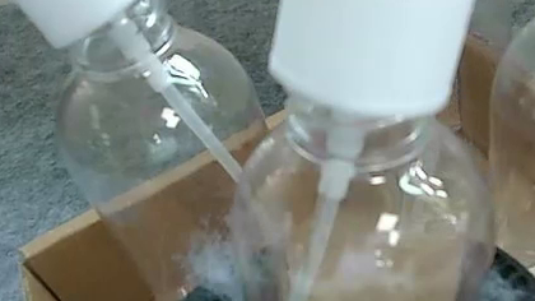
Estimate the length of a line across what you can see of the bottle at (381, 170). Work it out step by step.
Actual size ≈ 3.5 cm
Edge pixels: (243, 170), (477, 170)
Apparent size = 477 − 243 = 234 px
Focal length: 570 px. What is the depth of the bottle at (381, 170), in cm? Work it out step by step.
Depth = focal length × actual size ÷ apparent size = 570 × 3.5 ÷ 234 = 8.5 cm
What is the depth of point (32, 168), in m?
0.247
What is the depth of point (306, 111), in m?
0.071
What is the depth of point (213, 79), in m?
0.109
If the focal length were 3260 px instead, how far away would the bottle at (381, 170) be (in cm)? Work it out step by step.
Depth = focal length × actual size ÷ apparent size = 3260 × 3.5 ÷ 234 = 48.8 cm
